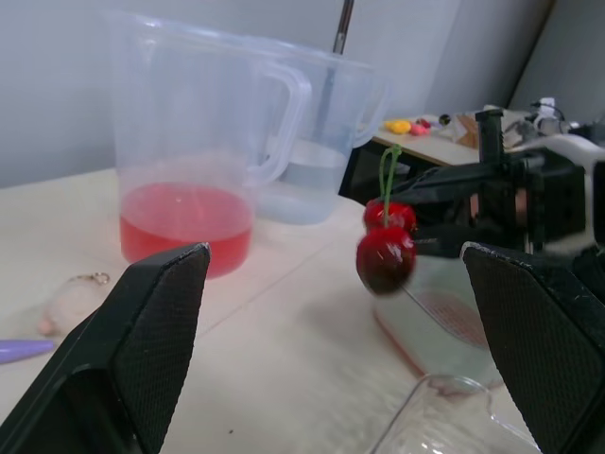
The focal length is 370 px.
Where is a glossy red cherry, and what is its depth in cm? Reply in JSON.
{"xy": [385, 260], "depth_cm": 15.5}
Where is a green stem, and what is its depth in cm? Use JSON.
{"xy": [388, 194], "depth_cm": 18.4}
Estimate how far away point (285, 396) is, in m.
0.32
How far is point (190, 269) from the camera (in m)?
0.08
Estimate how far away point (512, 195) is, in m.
0.19
